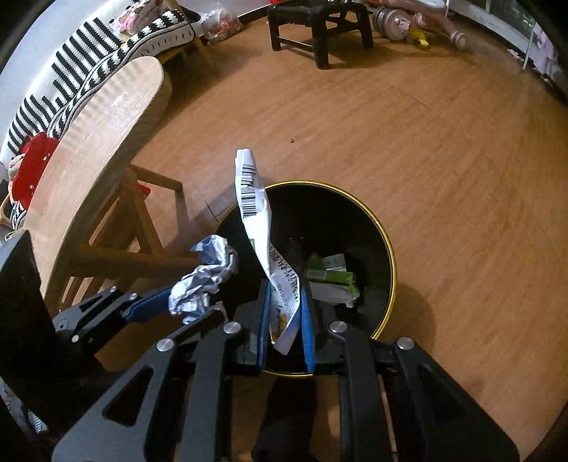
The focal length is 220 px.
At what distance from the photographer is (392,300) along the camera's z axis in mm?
213

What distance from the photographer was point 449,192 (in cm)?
45.8

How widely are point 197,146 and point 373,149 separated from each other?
61.5 centimetres

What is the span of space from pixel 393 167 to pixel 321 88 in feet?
1.391

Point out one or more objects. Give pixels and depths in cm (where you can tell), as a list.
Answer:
- flat white wrapper (262, 227): 10.7 cm
- black stool (315, 21)
- round wooden table (106, 117)
- bin (390, 263): 22.7 cm
- black-and-white patterned sofa (71, 60)

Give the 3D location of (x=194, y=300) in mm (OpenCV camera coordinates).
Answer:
(-56, 42, 123)

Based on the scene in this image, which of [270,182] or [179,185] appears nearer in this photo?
[270,182]

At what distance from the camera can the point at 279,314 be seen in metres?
0.102

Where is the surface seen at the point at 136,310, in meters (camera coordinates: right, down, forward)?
(-0.109, 0.057, 0.126)

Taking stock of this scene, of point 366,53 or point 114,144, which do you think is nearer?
point 114,144

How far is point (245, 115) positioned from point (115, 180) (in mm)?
710

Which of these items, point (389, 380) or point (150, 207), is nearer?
point (389, 380)

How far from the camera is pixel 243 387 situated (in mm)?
450

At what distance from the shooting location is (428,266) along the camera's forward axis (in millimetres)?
428

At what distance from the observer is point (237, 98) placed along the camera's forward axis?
2.528ft

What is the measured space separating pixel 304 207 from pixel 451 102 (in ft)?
2.570

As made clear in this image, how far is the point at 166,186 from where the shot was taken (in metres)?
0.636

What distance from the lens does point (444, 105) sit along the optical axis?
1.759 ft
